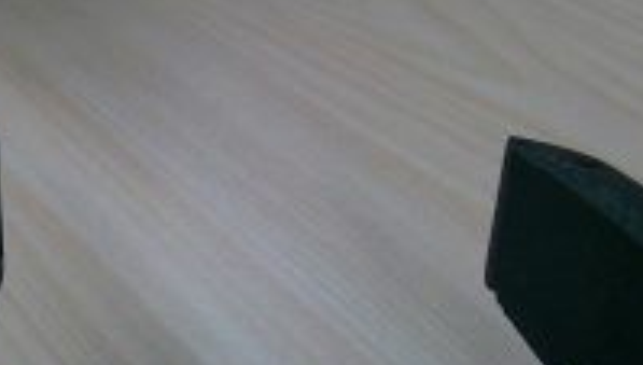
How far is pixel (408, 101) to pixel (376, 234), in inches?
The distance is about 2.0 inches.
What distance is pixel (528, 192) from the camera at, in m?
0.098 metres from the camera.
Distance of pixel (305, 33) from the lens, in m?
The depth is 0.234 metres.
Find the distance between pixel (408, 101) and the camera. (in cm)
It's about 22.0 centimetres away.
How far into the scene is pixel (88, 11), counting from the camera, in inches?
Estimated at 9.1 inches.
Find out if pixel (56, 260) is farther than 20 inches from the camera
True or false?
false
